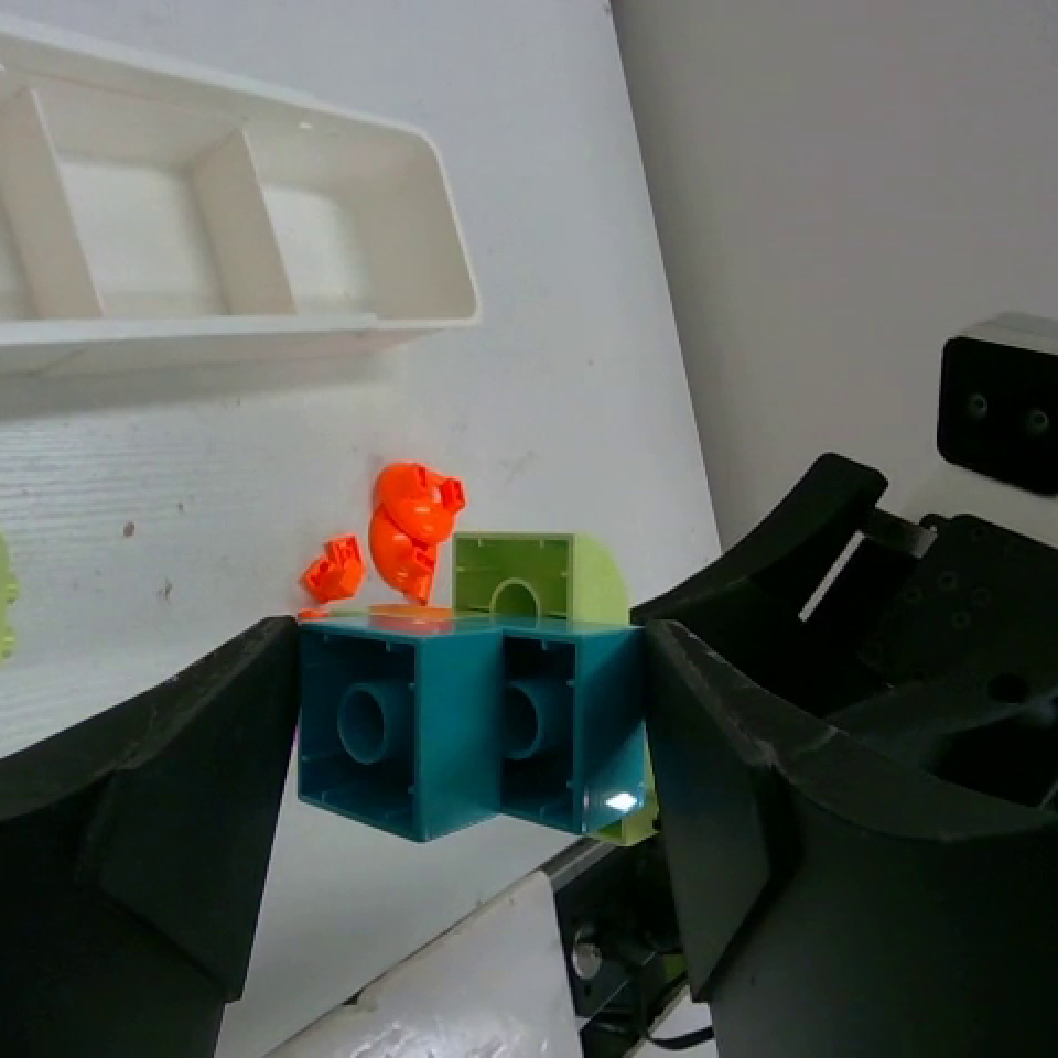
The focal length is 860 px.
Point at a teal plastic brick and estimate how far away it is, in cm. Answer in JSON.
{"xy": [574, 677], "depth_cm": 13.9}
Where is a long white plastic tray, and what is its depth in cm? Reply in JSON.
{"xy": [40, 199], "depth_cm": 28.2}
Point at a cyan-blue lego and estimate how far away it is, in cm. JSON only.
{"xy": [441, 726], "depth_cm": 13.4}
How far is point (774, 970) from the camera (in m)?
0.082
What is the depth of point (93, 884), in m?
0.073
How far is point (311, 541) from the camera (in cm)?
39.0
